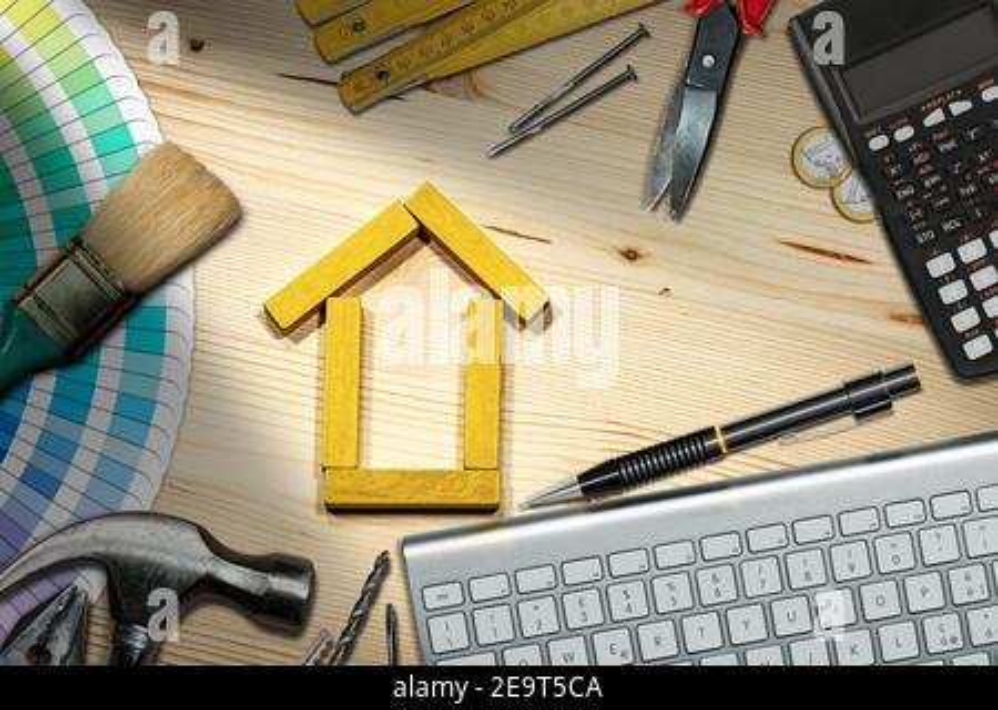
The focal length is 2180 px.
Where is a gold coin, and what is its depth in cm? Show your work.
Location: (821, 158)
Edge pixels: (808, 132), (832, 187)
Span in the image = sqrt((832 - 808)**2 + (187 - 132)**2) = 60 px
True span ~ 2.4 cm
Depth = focal length * true span / span in the image = 2180 * 2.4 / 60 = 87.2 cm
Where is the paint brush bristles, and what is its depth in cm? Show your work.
Location: (160, 218)
Edge pixels: (103, 260), (214, 176)
Span in the image = sqrt((214 - 103)**2 + (260 - 176)**2) = 139 px
True span ~ 5.3 cm
Depth = focal length * true span / span in the image = 2180 * 5.3 / 139 = 83.1 cm
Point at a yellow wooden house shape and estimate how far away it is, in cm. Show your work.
Location: (349, 356)
Edge pixels: (409, 509), (424, 185)
Span in the image = sqrt((424 - 409)**2 + (509 - 185)**2) = 324 px
True span ~ 12.4 cm
Depth = focal length * true span / span in the image = 2180 * 12.4 / 324 = 83.4 cm
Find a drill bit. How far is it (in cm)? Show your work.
Location: (360, 611)
Edge pixels: (335, 664), (387, 553)
Span in the image = sqrt((387 - 335)**2 + (664 - 553)**2) = 123 px
True span ~ 4.6 cm
Depth = focal length * true span / span in the image = 2180 * 4.6 / 123 = 81.5 cm
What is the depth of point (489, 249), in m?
0.838
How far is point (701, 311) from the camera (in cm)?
84.5
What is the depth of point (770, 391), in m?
0.841
